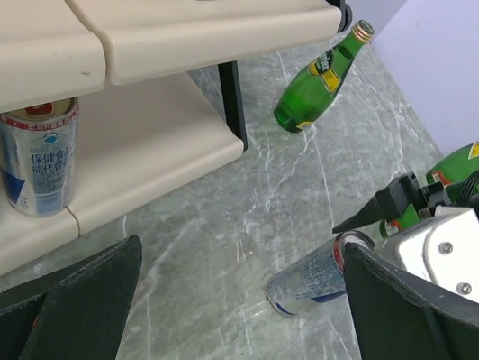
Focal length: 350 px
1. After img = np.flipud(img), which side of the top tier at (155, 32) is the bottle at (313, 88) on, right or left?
Right
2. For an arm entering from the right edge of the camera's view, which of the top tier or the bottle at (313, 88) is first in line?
The bottle
